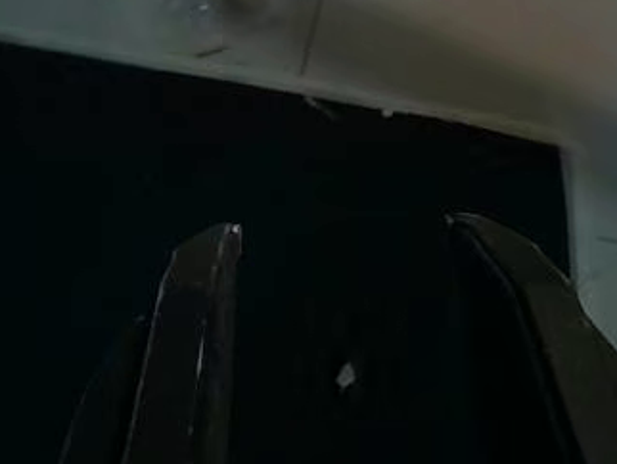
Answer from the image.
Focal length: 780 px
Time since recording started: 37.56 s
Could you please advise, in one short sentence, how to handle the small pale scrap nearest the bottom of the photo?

Pinch it gently between the fingertips, as it is small and easy to miss.

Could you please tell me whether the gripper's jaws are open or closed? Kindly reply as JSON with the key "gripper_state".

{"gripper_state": "open"}

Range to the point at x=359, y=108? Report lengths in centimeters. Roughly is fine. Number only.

100

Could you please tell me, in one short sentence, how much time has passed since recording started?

It has been 37.56 seconds since recording started.

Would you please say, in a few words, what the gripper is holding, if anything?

Nothing at all

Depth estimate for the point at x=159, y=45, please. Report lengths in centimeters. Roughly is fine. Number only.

101

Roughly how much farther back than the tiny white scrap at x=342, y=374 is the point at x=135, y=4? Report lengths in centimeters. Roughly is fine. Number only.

23

